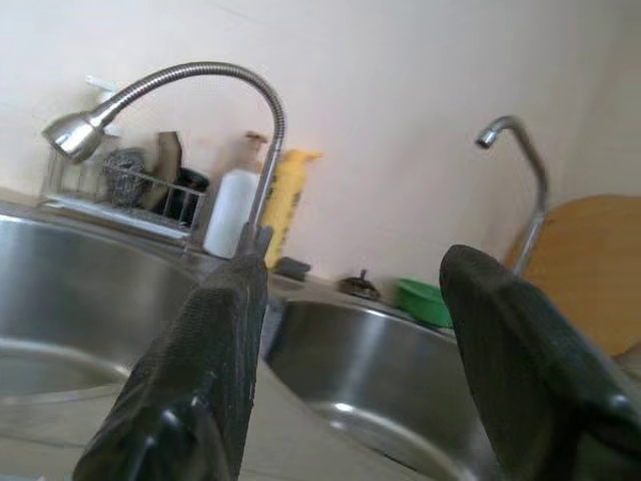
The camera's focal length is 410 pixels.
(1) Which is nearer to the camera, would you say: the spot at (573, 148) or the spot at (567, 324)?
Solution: The spot at (567, 324).
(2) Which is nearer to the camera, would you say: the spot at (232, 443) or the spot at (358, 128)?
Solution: The spot at (232, 443).
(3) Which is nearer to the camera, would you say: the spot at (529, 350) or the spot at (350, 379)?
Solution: The spot at (529, 350).
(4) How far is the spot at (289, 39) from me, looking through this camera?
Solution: 60.5 cm.
